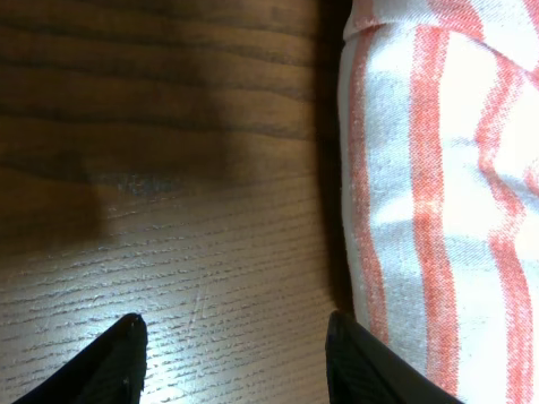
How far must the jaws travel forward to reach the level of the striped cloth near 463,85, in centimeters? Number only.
6.3
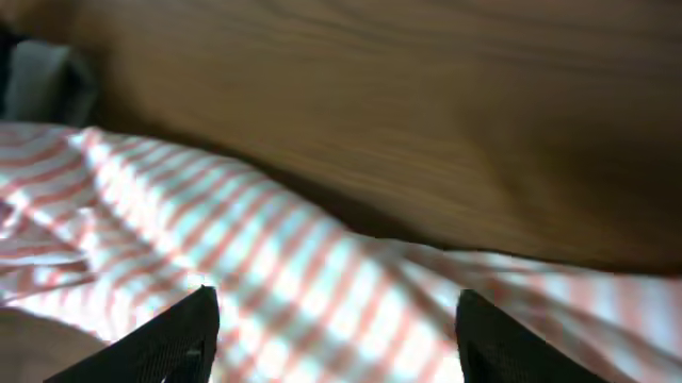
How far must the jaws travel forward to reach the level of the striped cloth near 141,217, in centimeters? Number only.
18.0
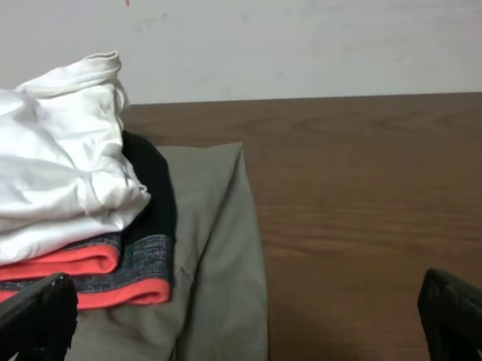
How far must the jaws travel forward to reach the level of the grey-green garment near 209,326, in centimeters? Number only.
10.8
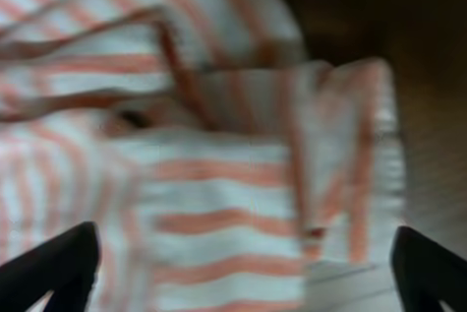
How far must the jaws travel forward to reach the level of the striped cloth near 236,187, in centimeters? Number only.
4.7
